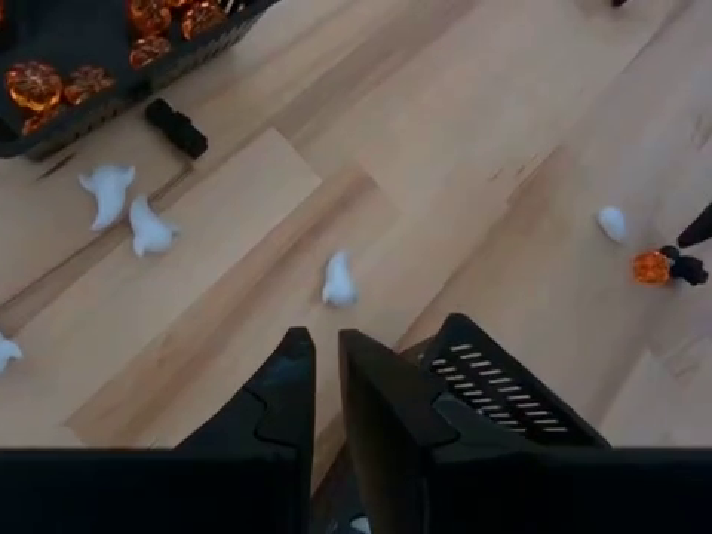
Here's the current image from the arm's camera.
In the gripper's camera frame, the direction toward the small black toy at (163, 117) is up.
The side-to-side move that centers the gripper on the orange rounded decoration at (31, 79) is 0.129 m to the left.
The horizontal offset in the image from the tool tip to the small black toy at (163, 117) is 0.074 m to the left.
Measured in the wrist cam image, the orange rounded decoration at (31, 79)'s vertical distance from the end effector's aim line is 0.064 m up.
